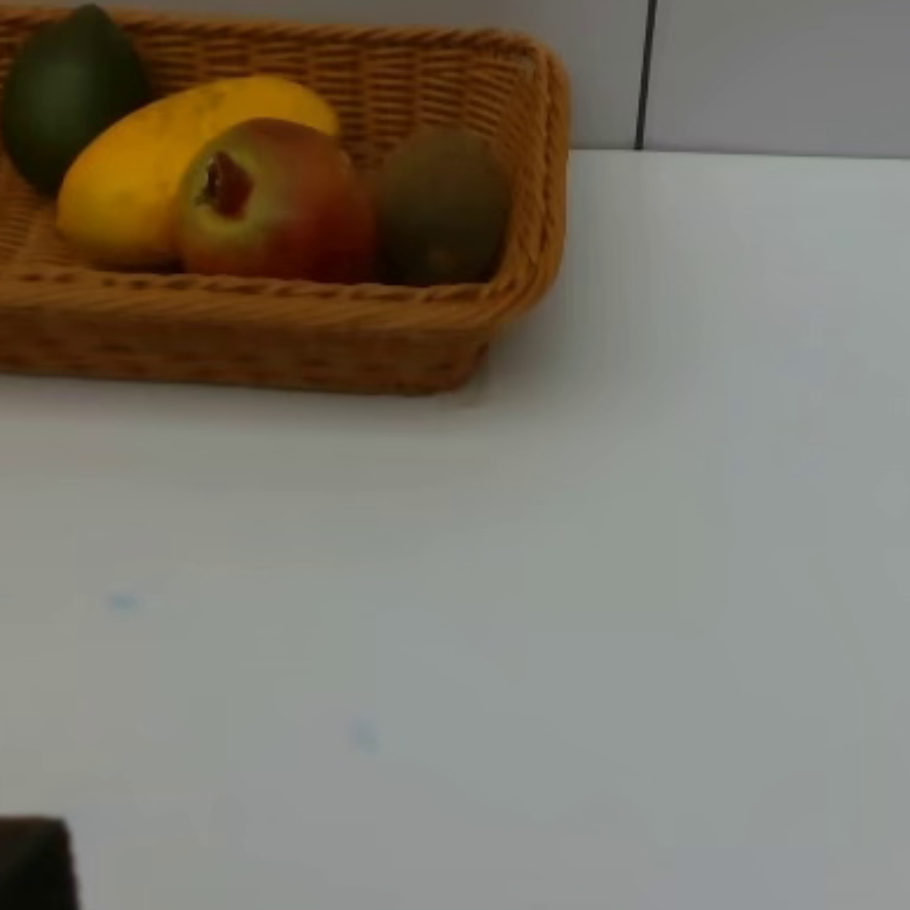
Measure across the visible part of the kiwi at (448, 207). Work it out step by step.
Real size ≈ 5.2 cm
Edges: (377, 207), (508, 207)
Apparent size = 508 − 377 = 131 px
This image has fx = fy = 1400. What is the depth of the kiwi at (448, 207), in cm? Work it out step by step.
Distance = focal length × real size / apparent size = 1400 × 5.2 / 131 = 55.6 cm
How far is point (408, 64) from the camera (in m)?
0.638
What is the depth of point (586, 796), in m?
0.435
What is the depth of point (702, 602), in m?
0.489
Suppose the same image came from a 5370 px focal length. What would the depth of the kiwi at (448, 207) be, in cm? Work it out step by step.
Distance = focal length × real size / apparent size = 5370 × 5.2 / 131 = 213.2 cm
